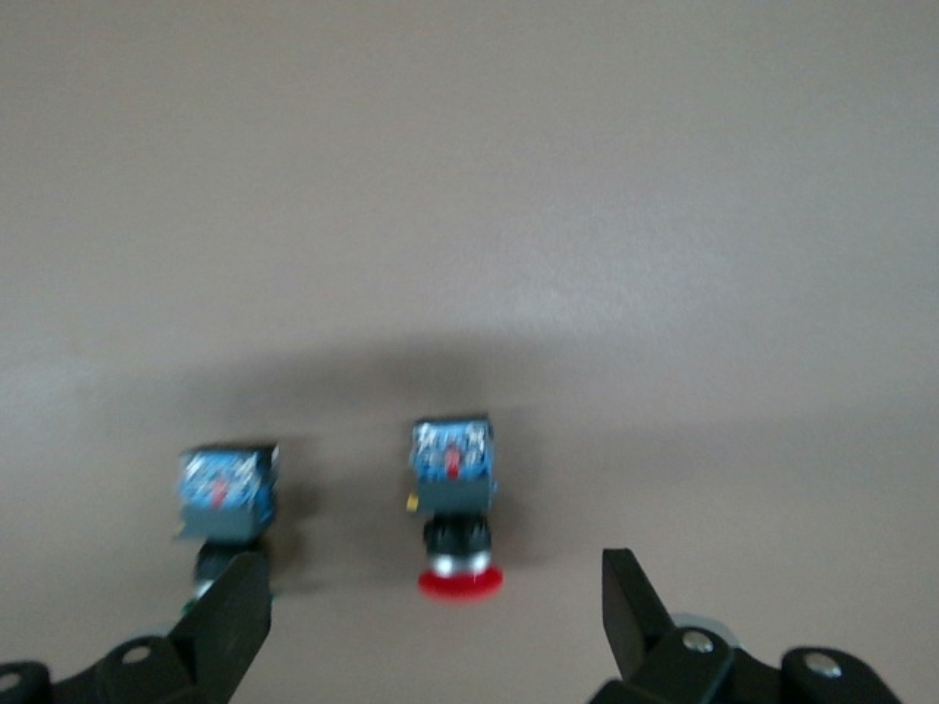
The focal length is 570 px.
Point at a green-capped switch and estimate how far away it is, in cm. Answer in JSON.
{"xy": [228, 500], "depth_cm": 25.2}
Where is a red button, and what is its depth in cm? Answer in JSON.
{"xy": [461, 584], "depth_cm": 25.4}
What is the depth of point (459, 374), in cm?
27.4
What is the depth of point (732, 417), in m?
0.271
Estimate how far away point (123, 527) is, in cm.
28.2
